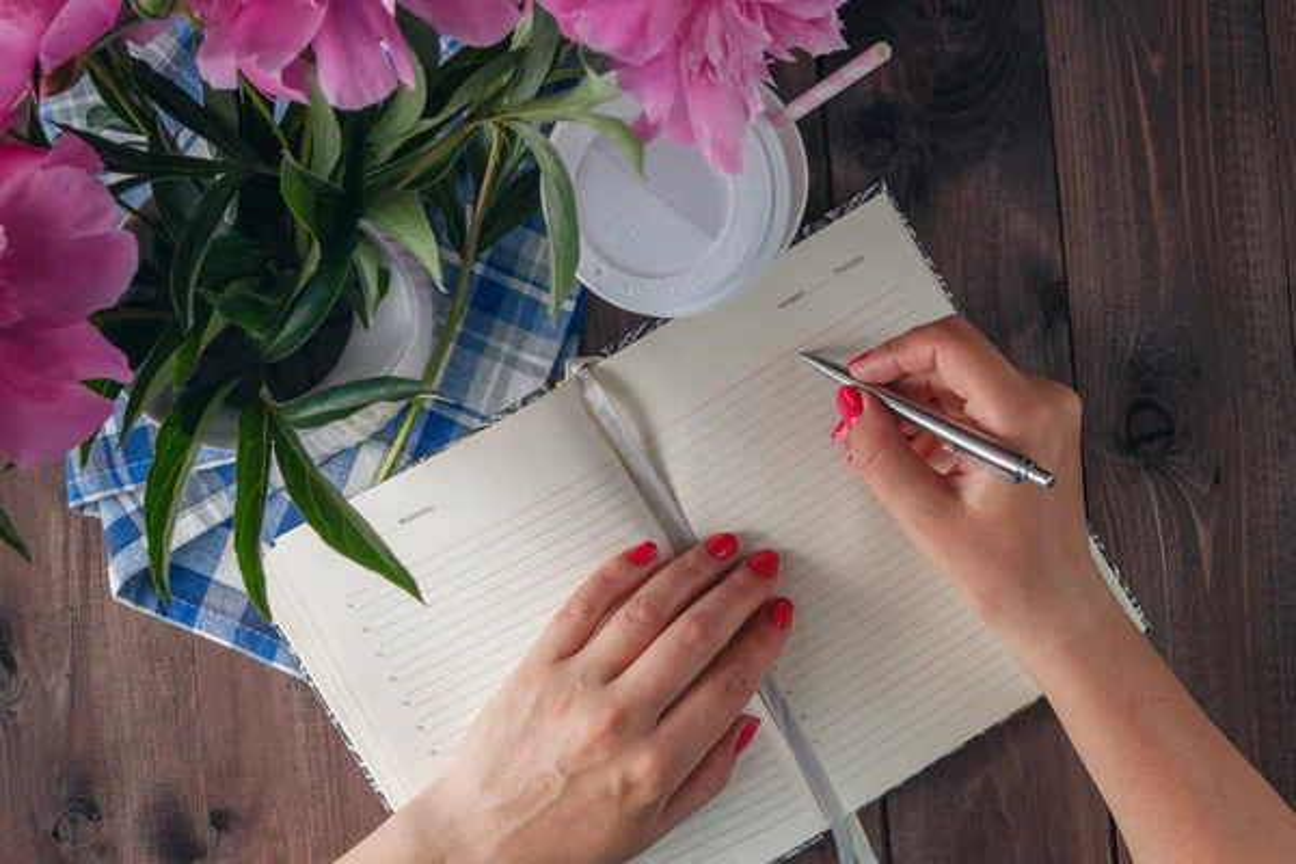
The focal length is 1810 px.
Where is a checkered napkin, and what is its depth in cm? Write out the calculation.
Pixel: (206, 508)
Edge pixels: (109, 573), (543, 249)
Size in the image = √((543 − 109)² + (573 − 249)²) = 542 px
Physical size ≈ 23.1 cm
Distance = focal length × physical size ÷ size in the image = 1810 × 23.1 ÷ 542 = 77.1 cm
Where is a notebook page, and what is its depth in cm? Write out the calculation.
Pixel: (817, 508)
Edge pixels: (752, 292), (912, 772)
Size in the image = √((912 − 752)² + (772 − 292)²) = 506 px
Physical size ≈ 21.5 cm
Distance = focal length × physical size ÷ size in the image = 1810 × 21.5 ÷ 506 = 76.9 cm
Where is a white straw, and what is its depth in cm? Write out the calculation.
Pixel: (832, 85)
Edge pixels: (774, 124), (888, 48)
Size in the image = √((888 − 774)² + (124 − 48)²) = 137 px
Physical size ≈ 4.7 cm
Distance = focal length × physical size ÷ size in the image = 1810 × 4.7 ÷ 137 = 62.1 cm
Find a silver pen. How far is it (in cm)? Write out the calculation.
Pixel: (947, 430)
Edge pixels: (802, 355), (1050, 487)
Size in the image = √((1050 − 802)² + (487 − 355)²) = 281 px
Physical size ≈ 10.9 cm
Distance = focal length × physical size ÷ size in the image = 1810 × 10.9 ÷ 281 = 70.2 cm
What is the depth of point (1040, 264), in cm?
79.0
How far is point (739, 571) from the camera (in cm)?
76.3
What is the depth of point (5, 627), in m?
0.798
